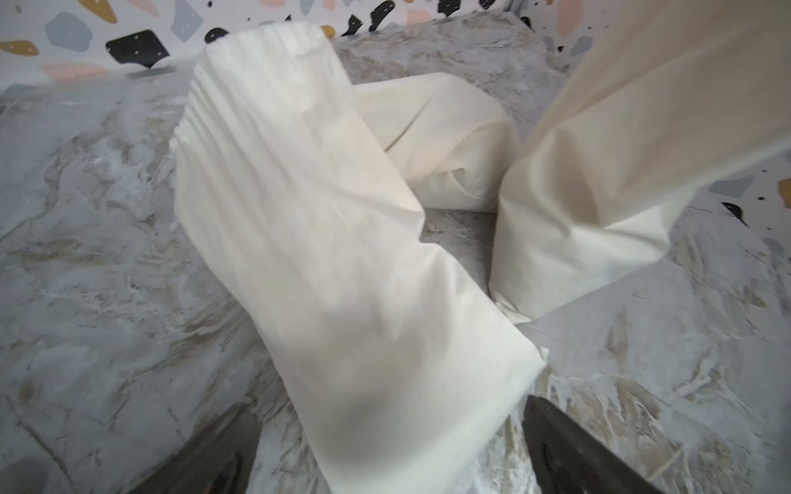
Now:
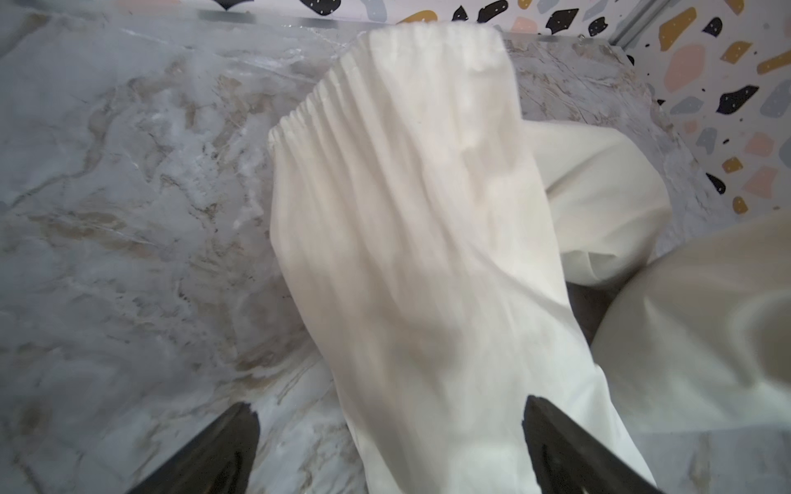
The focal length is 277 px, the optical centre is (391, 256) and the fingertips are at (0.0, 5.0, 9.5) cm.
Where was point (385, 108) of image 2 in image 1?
[229, 96]
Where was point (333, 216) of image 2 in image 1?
[221, 186]
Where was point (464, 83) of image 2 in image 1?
[291, 65]
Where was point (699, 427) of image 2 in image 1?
[574, 292]
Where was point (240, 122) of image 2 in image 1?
[167, 150]
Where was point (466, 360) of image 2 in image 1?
[319, 255]
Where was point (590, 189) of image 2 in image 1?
[432, 122]
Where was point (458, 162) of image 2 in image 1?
[300, 122]
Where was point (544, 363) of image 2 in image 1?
[374, 242]
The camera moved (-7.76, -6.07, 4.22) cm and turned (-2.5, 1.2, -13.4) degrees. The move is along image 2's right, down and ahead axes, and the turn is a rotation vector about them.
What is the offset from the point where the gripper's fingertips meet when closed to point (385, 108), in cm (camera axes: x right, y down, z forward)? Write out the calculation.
In image 1: (229, 96)
Lens distortion: small
Without the rotation = (229, 96) rotated by (2.5, -1.2, 13.4) degrees = (261, 42)
Shift in x = 261 - 385 = -124 px
Pixels from centre = 261 - 391 = -130 px
Depth = (focal length * move right - pixels from centre * move ahead) / shift = (277 * (-7.76) - (-130) * 4.22) / (-124) = (-2149.52 - (-548.6)) / (-124) = -1600.92 / (-124) = 12.9 cm
Right of the camera ≈ -0.3 cm
Down from the camera ≈ -6.5 cm
Offset = (right, down, depth) - fingertips = (-0.3, -6.5, 12.9) - (0.0, 5.0, 9.5) = (-0.3, -11.5, 3.4) cm
Would closing now pinch that exact spot? no
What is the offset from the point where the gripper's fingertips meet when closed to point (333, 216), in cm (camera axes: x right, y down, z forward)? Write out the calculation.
In image 1: (221, 186)
Lens distortion: small
Without the rotation = (221, 186) rotated by (2.5, -1.2, 13.4) degrees = (233, 133)
Shift in x = 233 - 333 = -100 px
Pixels from centre = 233 - 391 = -158 px
Depth = (focal length * move right - pixels from centre * move ahead) / shift = (277 * (-7.76) - (-158) * 4.22) / (-100) = (-2149.52 - (-666.76)) / (-100) = -1482.76 / (-100) = 14.8 cm
Right of the camera = (x - centre x) * depth / focal length = (333 - 391) * 14.8 / 277 = -3.1 cm
Down from the camera = (y - centre y) * depth / focal length = (216 - 256) * 14.8 / 277 = -2.1 cm
Offset = (right, down, depth) - fingertips = (-3.1, -2.1, 14.8) - (0.0, 5.0, 9.5) = (-3.1, -7.1, 5.3) cm
Would closing now pinch that exact spot? no
